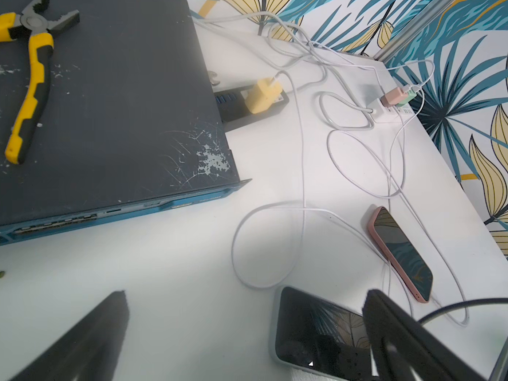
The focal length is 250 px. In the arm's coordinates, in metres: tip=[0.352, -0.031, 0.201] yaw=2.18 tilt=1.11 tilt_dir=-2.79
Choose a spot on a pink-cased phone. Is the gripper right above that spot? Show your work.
Pink-cased phone: pixel (401, 254)
Where the gripper would land: (153, 319)
Gap right in the image ≈ 0.400 m
Gap up in the image ≈ 0.098 m
Image right, in the arm's axes = (cos(yaw), sin(yaw)) = (cos(2.18), sin(2.18)) = (-0.572, 0.820)
Image up, in the arm's axes = (-sin(yaw), cos(yaw)) = (-0.820, -0.572)
Move = gap right * image right + gap up * image up = 0.400 * (-0.572, 0.820) + 0.098 * (-0.820, -0.572) = (-0.309, 0.272) m
Goal = tip + move = (0.352, -0.031) + (-0.309, 0.272) = (0.043, 0.241) m
Length of the move = sqrt((-0.309)^2 + 0.272^2) = 0.412 m
Lined up (within 0.02 m)? 0.412 >= 0.02, so no
